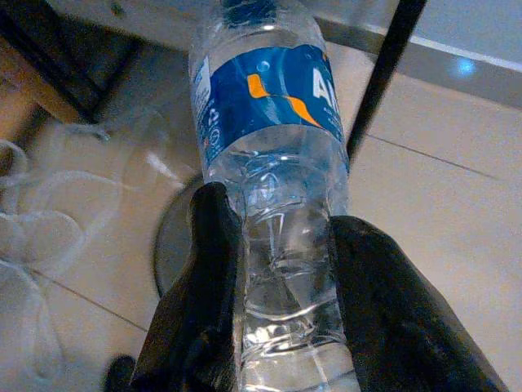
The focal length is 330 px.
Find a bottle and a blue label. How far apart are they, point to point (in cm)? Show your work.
Bottle: at (271, 139), depth ≈ 11.2 cm
Blue label: at (269, 86), depth ≈ 11.2 cm
Difference across the image ≈ 1.8 cm
Depth difference = 11.2 - 11.2 = 0.0 cm
Total distance = √(difference across the image² + depth difference²) = √(1.8² + 0.0²) = 1.8 cm
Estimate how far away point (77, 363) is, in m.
0.614
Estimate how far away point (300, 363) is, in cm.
9.4
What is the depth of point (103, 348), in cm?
62.2
